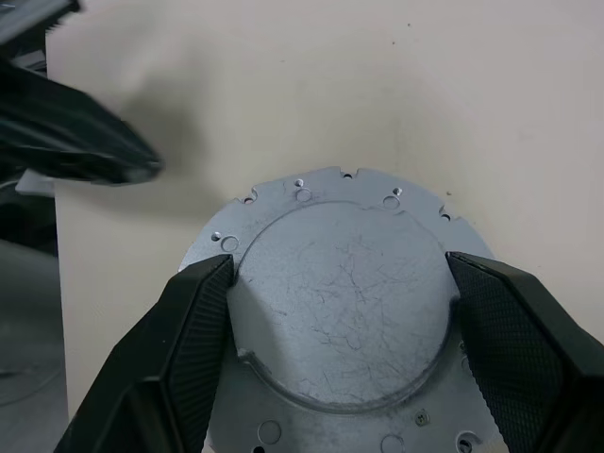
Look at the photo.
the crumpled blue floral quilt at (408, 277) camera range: not in this picture
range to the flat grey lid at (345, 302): 0.091 meters
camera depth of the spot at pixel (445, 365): 0.086 meters
